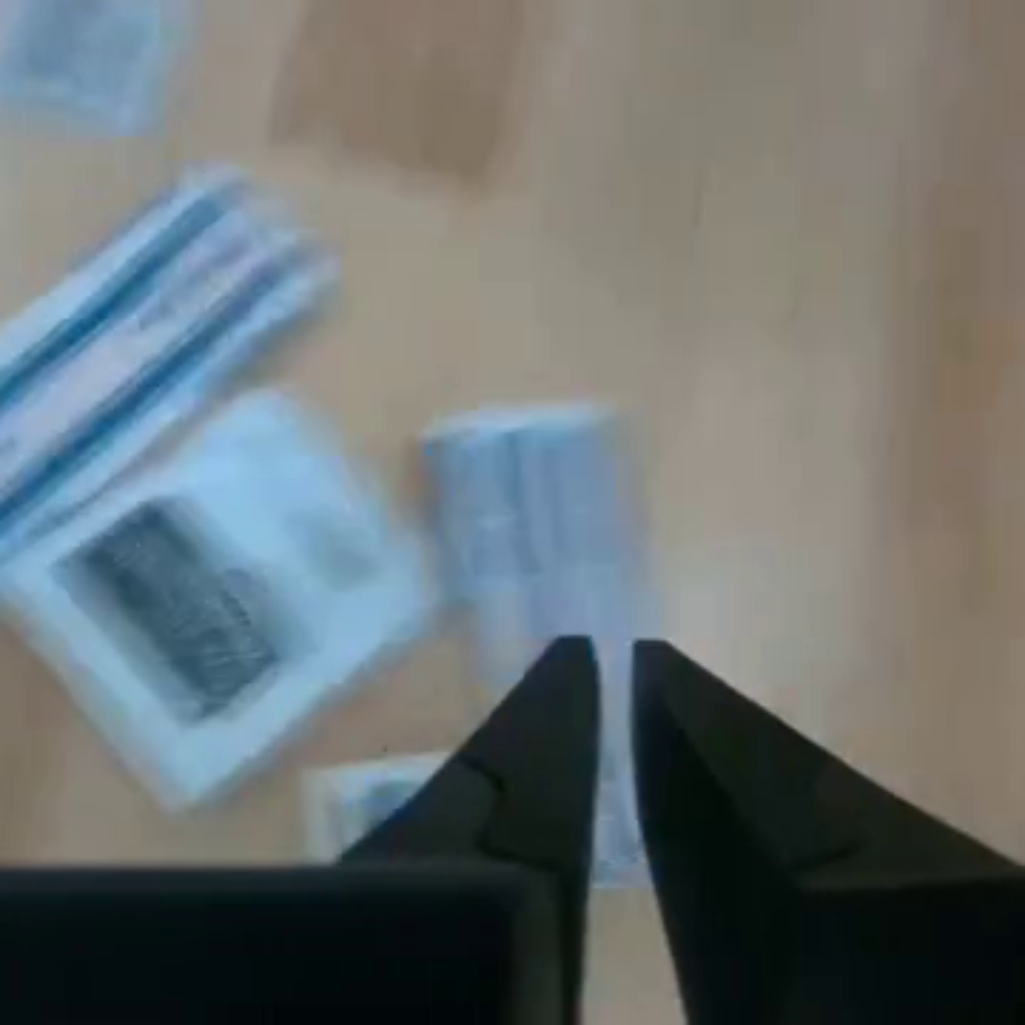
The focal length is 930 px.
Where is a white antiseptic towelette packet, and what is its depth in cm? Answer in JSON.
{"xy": [223, 593], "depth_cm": 16.0}
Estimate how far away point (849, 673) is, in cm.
17.7
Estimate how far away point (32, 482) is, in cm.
15.9
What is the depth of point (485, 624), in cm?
16.7
